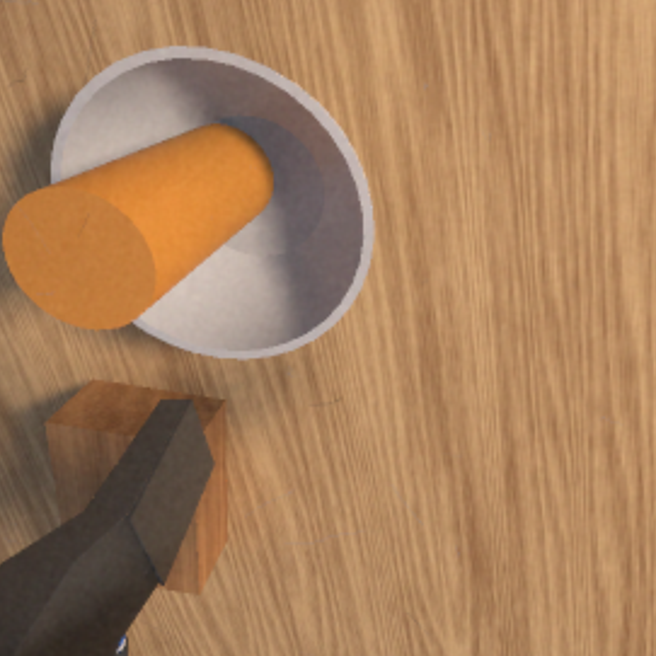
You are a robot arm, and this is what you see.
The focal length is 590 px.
**What distance is there between the bowl near column 291, row 236 and the spot at pixel column 572, row 499?**
158 millimeters

**Depth estimate for the cylinder near column 134, row 223, please.**
136 millimeters

**When you look at this picture and think about how far things are from the camera, which would you say is nearer, the spot at pixel column 277, row 553 or the bowl near column 291, row 236?**
the bowl near column 291, row 236

**Please tell me the depth of the block near column 105, row 436 as seen from the camera.**
246 millimeters

**So how far is the spot at pixel column 468, row 335 from the block near column 105, row 436?**
138 millimeters

